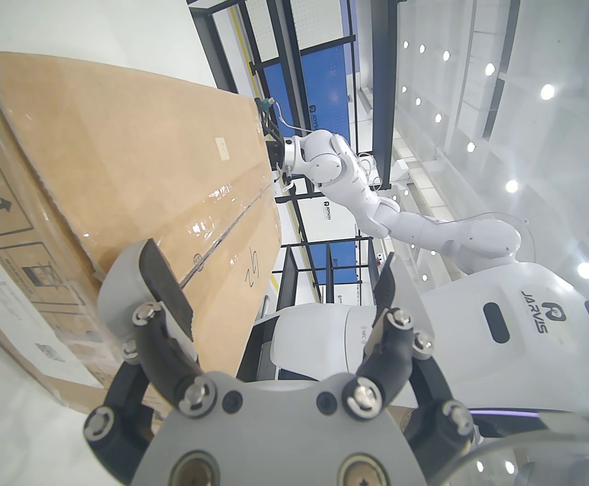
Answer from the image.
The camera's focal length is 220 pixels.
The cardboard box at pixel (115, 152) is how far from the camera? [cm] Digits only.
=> 10.2
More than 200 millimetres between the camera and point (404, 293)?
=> Nope
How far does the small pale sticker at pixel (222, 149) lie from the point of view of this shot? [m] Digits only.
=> 0.208
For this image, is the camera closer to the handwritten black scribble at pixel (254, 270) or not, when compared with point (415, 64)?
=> Yep
